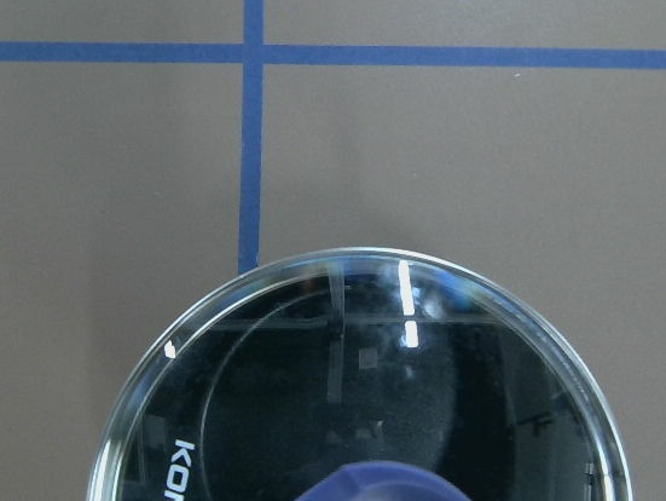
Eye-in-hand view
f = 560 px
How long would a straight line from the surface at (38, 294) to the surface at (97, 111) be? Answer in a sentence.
Between the surface at (38, 294) and the surface at (97, 111), the distance is 96 mm.

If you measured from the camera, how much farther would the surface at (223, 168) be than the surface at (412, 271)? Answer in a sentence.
In this image, the surface at (223, 168) is behind the surface at (412, 271) by roughly 56 mm.

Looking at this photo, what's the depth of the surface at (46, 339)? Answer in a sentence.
The surface at (46, 339) sits 278 mm from the camera.

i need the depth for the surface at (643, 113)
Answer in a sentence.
The surface at (643, 113) appears at a camera distance of 288 mm.

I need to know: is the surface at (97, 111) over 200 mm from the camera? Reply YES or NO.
YES.

